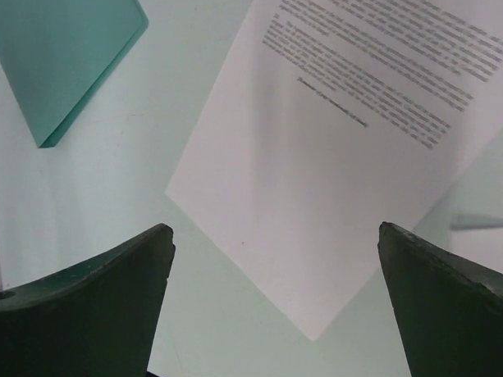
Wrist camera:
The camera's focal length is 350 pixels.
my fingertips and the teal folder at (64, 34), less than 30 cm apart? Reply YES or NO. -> NO
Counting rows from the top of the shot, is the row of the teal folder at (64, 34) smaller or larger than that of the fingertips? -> smaller
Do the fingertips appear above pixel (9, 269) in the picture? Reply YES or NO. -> YES
